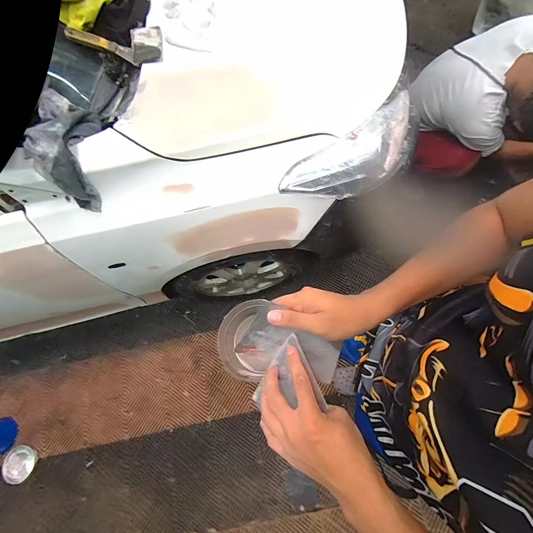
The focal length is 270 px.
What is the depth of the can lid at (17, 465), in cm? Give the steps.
Edge pixels: (19, 445), (19, 484)
Real span parallel to the image plane: about 18.4 cm
Span in pixels = 484 - 445 = 39 px
Depth = focal length * real span / span in pixels = 270 * 18.4 / 39 = 127.4 cm
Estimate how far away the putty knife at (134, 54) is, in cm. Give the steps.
Edge pixels: (65, 36), (162, 34)
Real span parallel to the image plane: about 23.8 cm
Span in pixels = sqrt((162 - 65)^2 + (36 - 34)^2) = 97 px
Depth = focal length * real span / span in pixels = 270 * 23.8 / 97 = 66.2 cm
